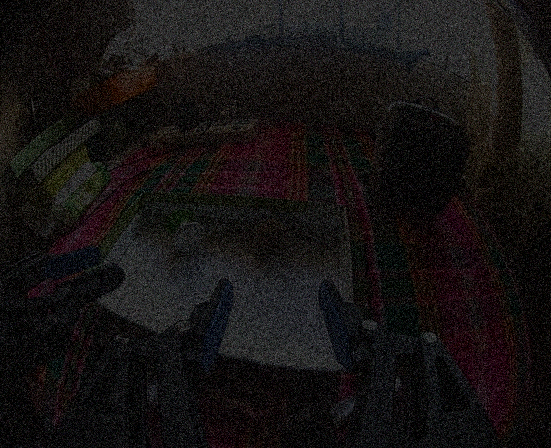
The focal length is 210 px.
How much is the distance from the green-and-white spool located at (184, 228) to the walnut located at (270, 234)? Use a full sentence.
The straight-line distance between the green-and-white spool located at (184, 228) and the walnut located at (270, 234) is 8.1 centimetres.
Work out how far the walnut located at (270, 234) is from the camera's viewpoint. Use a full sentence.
The depth of the walnut located at (270, 234) is 18.7 centimetres.
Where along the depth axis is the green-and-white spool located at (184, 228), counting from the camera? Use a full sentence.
Looking through the camera, the green-and-white spool located at (184, 228) is about 18.6 centimetres away.
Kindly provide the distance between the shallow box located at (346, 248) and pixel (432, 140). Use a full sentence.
The direct distance between the shallow box located at (346, 248) and pixel (432, 140) works out to 15.4 centimetres.
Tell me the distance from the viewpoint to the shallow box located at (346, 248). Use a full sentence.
As far as I can tell, the shallow box located at (346, 248) is 16.9 centimetres from the camera.
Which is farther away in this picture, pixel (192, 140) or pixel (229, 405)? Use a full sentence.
Of pixel (192, 140) and pixel (229, 405), the more remote from the camera is pixel (192, 140).
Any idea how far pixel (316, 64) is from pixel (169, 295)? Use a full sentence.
The real-world distance between pixel (316, 64) and pixel (169, 295) is approximately 52.0 centimetres.
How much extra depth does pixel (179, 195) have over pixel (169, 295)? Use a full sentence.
The distance from the camera to pixel (179, 195) minus the distance to pixel (169, 295) comes out to 4.8 centimetres.
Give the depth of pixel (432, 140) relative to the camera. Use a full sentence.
Relative to the camera, pixel (432, 140) sits at a depth of 16.2 centimetres.
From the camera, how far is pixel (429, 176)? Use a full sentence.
The distance from the camera to pixel (429, 176) is 18.4 centimetres.
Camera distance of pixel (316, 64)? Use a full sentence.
The estimated depth of pixel (316, 64) from the camera is 37.0 centimetres.
